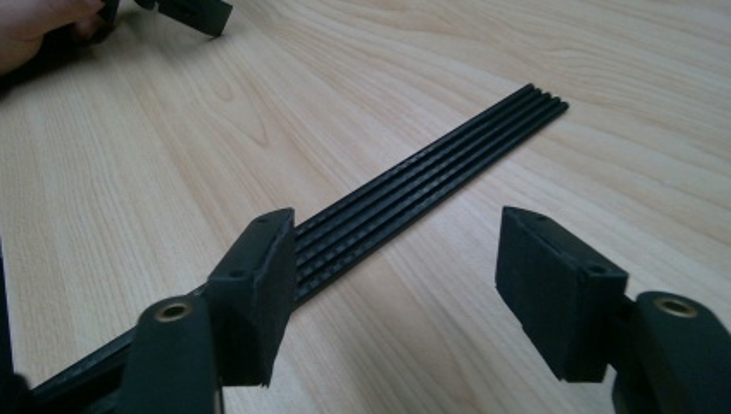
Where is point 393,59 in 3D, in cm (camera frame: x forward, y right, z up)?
(21.3, 1.7, 8.4)

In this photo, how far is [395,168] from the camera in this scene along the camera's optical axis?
0.534 feet

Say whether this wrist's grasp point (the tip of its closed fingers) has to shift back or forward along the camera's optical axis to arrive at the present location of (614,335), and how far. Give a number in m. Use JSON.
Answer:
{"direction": "back", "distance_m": 0.045}

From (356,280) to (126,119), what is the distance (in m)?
0.172

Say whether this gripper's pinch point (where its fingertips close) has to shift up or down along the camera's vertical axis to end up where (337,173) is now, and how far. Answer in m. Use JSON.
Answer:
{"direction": "up", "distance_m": 0.022}

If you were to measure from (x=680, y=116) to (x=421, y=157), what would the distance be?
0.374 feet

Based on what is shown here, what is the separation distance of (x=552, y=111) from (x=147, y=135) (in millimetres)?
207

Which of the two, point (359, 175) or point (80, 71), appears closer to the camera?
point (359, 175)

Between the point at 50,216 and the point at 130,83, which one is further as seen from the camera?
the point at 130,83

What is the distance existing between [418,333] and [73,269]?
146 millimetres

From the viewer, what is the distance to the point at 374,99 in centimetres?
19.5

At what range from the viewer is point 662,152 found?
0.152m

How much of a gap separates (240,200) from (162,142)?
0.223 feet

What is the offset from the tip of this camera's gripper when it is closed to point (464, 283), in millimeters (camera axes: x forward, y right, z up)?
(19, 26, -21)

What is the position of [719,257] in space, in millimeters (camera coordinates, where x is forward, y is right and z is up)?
(125, 119, -17)

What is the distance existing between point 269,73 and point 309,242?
0.410 feet

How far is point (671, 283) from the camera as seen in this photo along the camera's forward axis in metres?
0.122

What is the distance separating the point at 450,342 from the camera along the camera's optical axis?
12.1 centimetres

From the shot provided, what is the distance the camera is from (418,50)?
215mm

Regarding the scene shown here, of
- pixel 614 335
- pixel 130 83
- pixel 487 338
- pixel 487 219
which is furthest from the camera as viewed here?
pixel 130 83

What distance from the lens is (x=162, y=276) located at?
150 mm

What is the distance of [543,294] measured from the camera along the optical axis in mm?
78

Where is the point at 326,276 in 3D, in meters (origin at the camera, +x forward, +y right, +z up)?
(0.137, -0.014, -0.026)

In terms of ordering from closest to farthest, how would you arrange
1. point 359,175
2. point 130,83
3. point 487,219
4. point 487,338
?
point 487,338
point 487,219
point 359,175
point 130,83

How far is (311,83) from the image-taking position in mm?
210

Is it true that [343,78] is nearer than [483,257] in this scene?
No

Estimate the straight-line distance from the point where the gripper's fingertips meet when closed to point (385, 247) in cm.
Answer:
3.3
